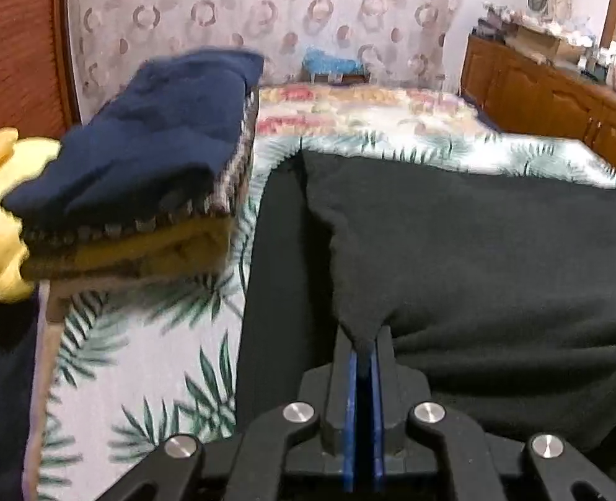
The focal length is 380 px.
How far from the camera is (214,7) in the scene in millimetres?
1656

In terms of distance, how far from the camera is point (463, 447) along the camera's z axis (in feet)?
0.21

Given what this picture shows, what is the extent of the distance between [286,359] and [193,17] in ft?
6.66

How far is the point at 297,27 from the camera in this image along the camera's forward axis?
1.81 meters

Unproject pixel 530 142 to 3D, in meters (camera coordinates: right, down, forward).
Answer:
(0.328, -0.163, 0.483)

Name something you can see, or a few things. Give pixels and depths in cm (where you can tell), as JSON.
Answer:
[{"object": "navy garment", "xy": [151, 150], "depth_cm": 23.4}, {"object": "black garment", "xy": [541, 261]}]

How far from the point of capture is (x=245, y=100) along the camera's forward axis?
36.8 centimetres

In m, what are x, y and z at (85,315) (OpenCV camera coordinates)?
(-0.159, 0.046, 0.235)

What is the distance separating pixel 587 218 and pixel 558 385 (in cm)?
24.9

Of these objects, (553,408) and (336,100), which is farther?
(336,100)

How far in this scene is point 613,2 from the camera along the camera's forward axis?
3.842ft

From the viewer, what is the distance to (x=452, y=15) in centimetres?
182.2

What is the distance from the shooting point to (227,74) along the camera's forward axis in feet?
1.13

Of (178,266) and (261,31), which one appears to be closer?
(178,266)

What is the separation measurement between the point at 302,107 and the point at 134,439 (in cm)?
124.8

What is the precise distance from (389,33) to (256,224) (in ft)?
6.69

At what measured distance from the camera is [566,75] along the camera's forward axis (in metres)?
1.31

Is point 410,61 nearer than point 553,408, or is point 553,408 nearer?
point 553,408
